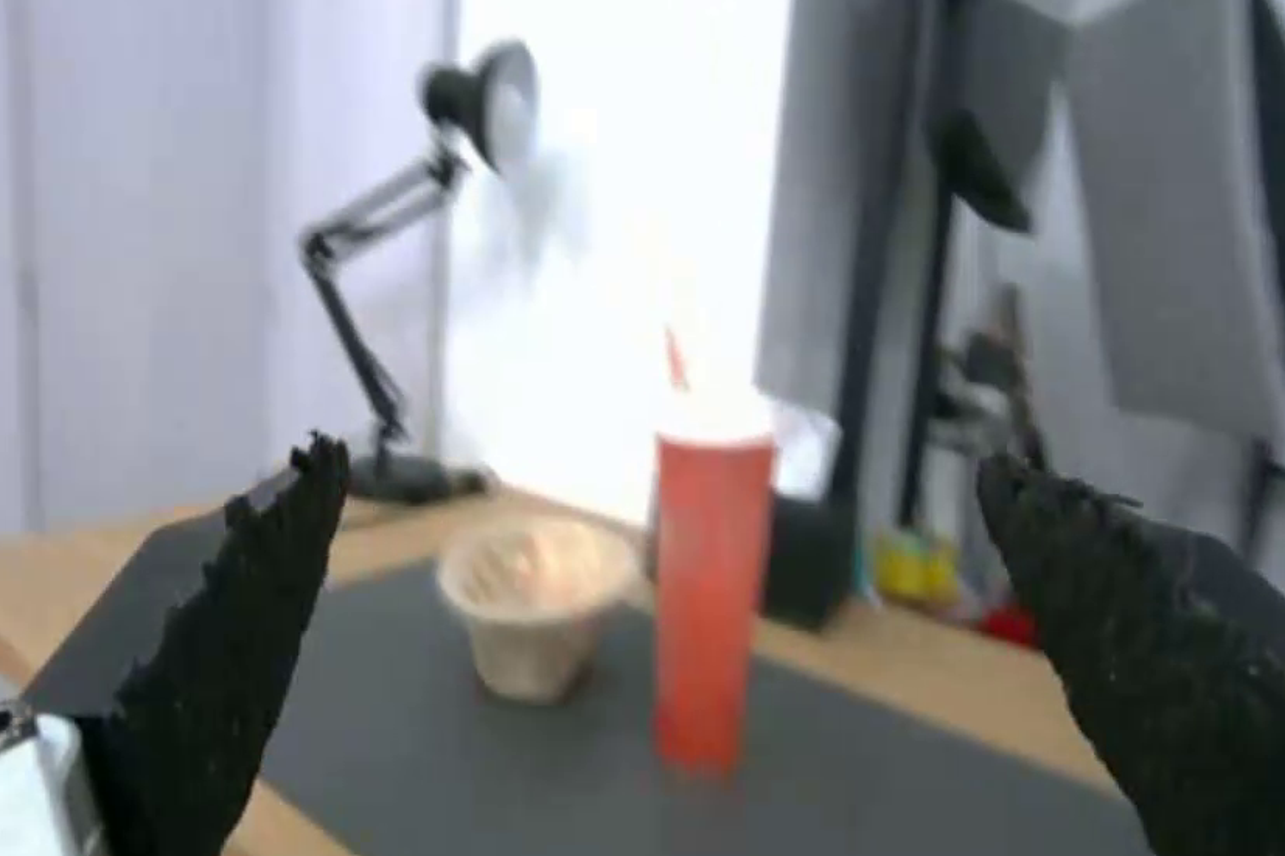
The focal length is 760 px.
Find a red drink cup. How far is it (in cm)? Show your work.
Location: (713, 443)
Endpoints: (656, 582), (760, 583)
Apparent span = sqrt((760 - 656)^2 + (583 - 582)^2) = 104 px
Physical span: about 6.8 cm
Distance from the camera = focal length * physical span / apparent span = 760 * 6.8 / 104 = 49.7 cm
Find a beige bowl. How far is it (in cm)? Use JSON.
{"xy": [536, 583], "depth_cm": 68.1}
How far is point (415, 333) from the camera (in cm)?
121.4
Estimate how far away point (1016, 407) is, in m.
2.43
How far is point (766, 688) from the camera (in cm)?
65.2
